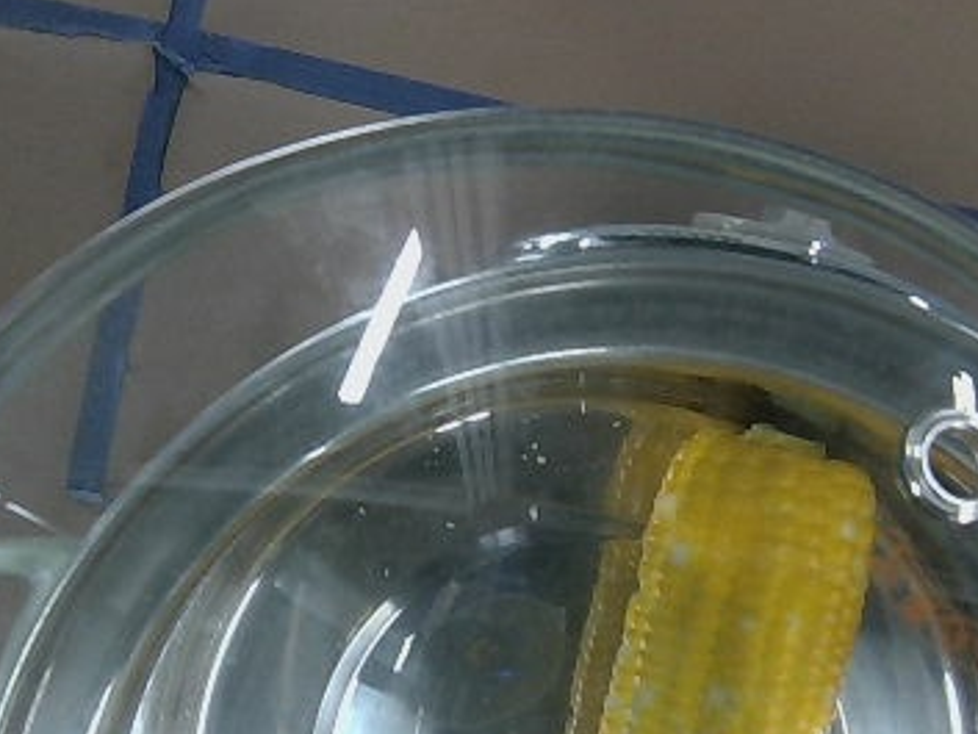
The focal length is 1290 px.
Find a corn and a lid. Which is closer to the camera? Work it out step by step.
Corn: at (741, 624), depth ~ 26.0 cm
Lid: at (112, 657), depth ~ 21.8 cm
Depths: 21.8 < 26.0
Closer to the camera: lid
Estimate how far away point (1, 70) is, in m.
0.34
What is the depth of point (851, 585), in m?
0.26
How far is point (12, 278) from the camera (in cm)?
34.5
